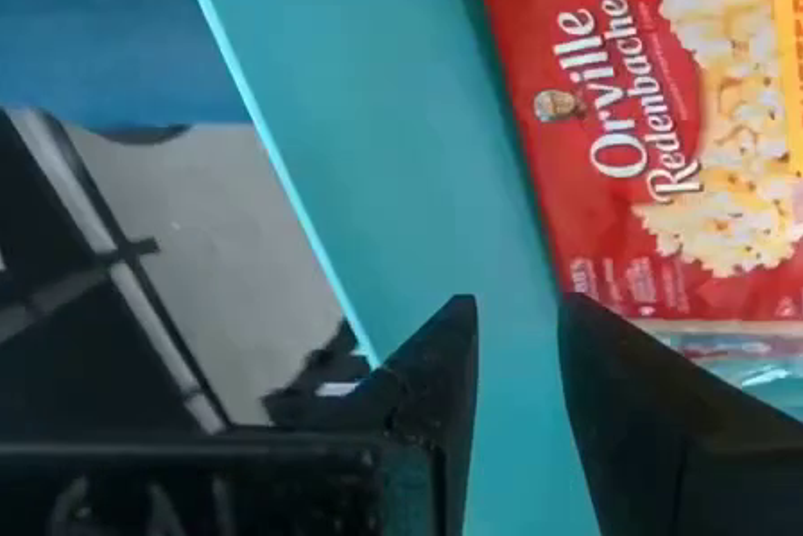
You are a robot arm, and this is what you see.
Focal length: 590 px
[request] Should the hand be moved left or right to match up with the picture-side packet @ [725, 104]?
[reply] My answer: right.
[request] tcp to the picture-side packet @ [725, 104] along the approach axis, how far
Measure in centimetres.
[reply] Estimated 4.5 centimetres.
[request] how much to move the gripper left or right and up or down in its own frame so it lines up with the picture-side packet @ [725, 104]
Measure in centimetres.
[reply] It's 5.4 centimetres right and 3.2 centimetres up in the gripper's frame.
